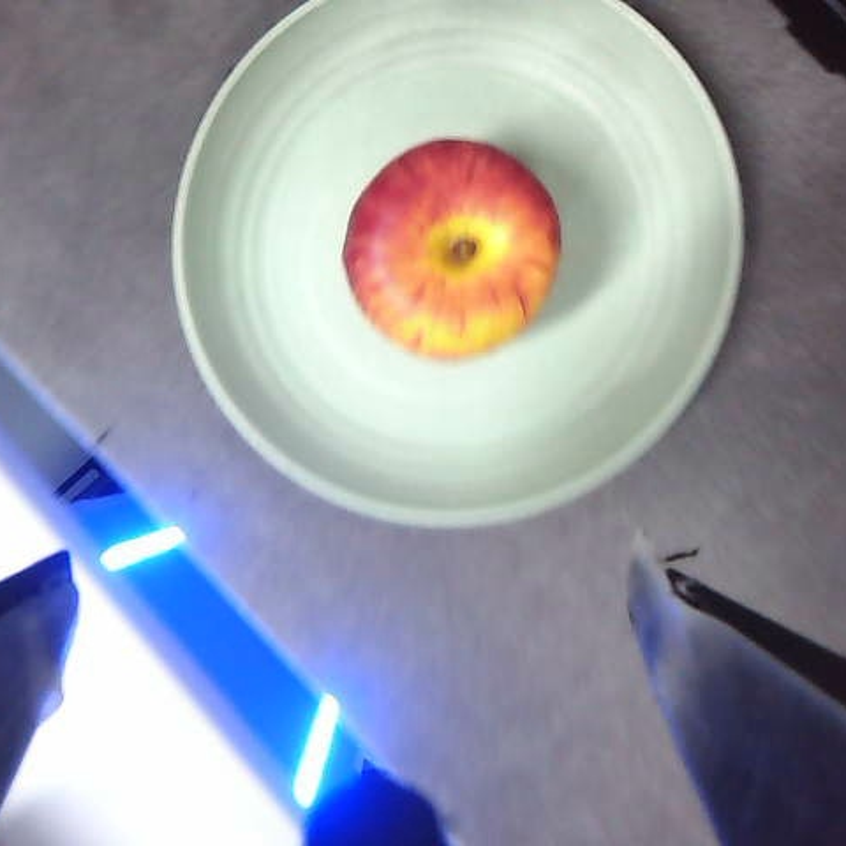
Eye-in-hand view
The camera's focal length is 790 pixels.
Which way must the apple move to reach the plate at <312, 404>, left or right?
left
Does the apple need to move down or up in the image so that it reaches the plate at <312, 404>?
down
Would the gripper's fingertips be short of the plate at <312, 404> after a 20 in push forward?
no
